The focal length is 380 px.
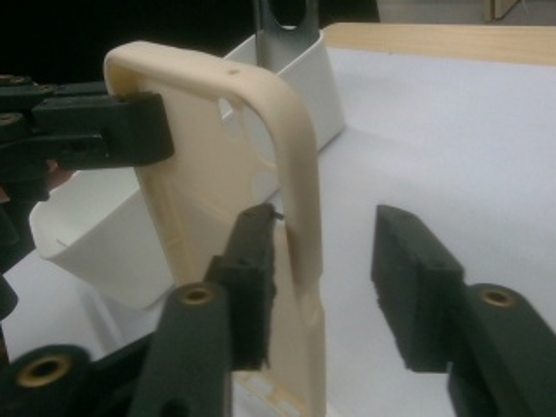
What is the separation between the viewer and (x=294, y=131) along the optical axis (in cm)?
9.6

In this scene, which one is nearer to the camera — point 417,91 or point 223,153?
point 223,153

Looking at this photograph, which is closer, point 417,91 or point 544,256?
point 544,256

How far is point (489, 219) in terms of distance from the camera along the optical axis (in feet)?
0.82

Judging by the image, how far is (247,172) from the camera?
0.13m

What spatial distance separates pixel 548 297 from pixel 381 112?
22.5cm

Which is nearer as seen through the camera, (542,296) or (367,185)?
(542,296)

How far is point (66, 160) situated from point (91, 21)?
2.838ft

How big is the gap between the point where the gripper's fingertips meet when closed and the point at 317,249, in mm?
6

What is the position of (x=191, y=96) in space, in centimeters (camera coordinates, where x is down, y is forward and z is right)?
(-3.7, 12.5, -2.8)

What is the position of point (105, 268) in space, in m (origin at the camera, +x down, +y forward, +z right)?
(0.044, 0.278, -0.126)

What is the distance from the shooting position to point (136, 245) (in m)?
0.28

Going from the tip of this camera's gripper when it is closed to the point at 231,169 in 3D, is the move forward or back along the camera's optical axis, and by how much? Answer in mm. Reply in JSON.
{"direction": "forward", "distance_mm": 20}

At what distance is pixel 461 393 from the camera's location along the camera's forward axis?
0.07m

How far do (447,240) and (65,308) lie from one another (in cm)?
34.7

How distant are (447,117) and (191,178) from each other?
10.42 inches

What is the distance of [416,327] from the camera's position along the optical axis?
74 mm

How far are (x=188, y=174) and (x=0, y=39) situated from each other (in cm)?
82.8

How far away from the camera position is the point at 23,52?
2.506ft

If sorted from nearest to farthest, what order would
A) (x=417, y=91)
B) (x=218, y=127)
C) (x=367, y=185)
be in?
(x=218, y=127), (x=367, y=185), (x=417, y=91)

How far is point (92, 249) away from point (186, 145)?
0.17 meters

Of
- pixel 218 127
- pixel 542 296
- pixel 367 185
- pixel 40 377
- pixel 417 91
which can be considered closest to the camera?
pixel 40 377

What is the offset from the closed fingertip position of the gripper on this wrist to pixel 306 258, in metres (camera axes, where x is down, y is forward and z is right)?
(0.008, 0.001, -0.004)

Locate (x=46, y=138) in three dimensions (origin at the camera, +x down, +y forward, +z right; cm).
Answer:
(-2.3, 12.7, -7.7)

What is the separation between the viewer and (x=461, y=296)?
6.9 cm

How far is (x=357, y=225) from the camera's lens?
0.29 m

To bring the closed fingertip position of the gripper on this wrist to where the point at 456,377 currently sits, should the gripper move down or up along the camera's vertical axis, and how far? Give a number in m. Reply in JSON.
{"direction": "down", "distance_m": 0.025}
